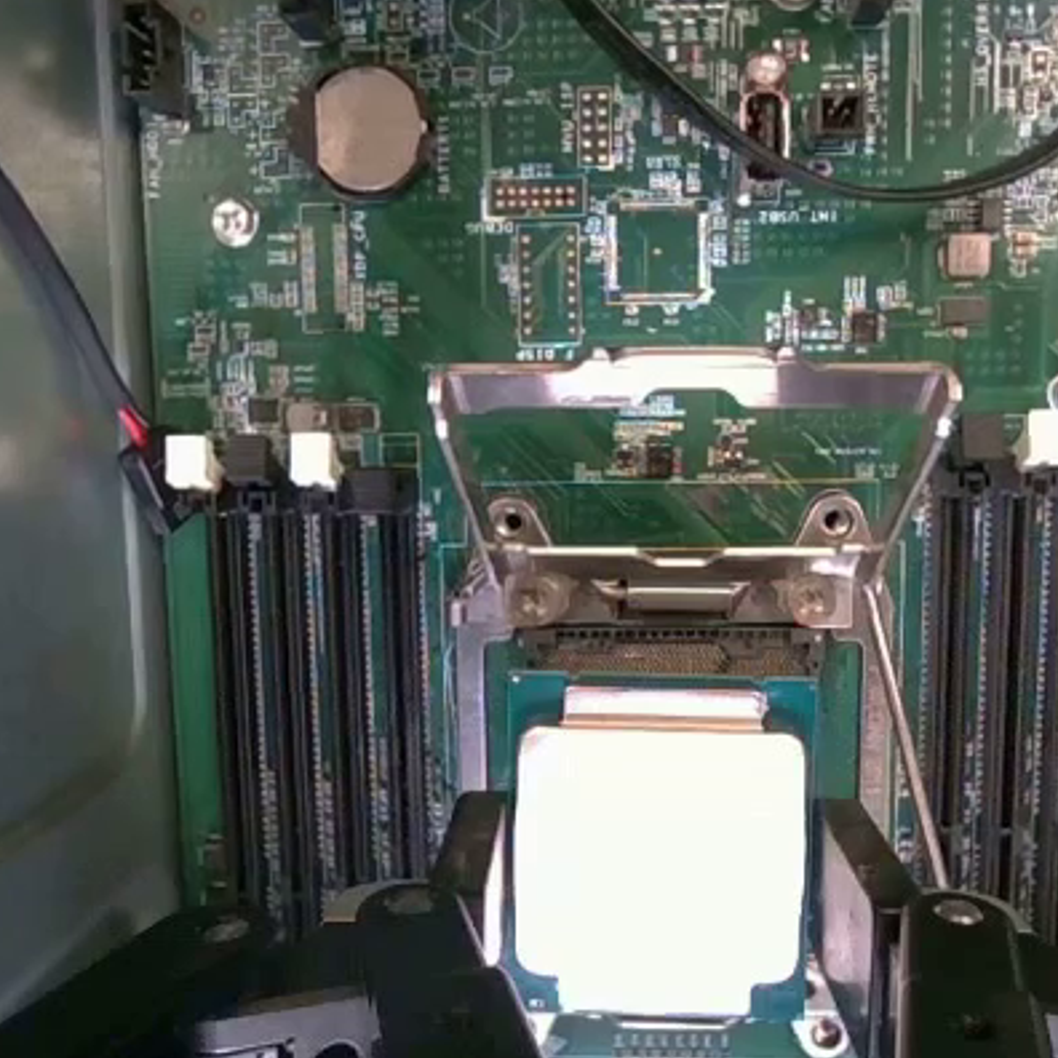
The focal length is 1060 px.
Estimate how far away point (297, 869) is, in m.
0.191
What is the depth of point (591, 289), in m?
0.180
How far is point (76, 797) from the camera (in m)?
0.166
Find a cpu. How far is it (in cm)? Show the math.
Position in the image: (661, 872)
Endpoints: (659, 730), (659, 1016)
Size in the image = 1016 - 730 = 286 px
Physical size ≈ 3.8 cm
Distance from the camera = focal length * physical size / size in the image = 1060 * 3.8 / 286 = 14.1 cm
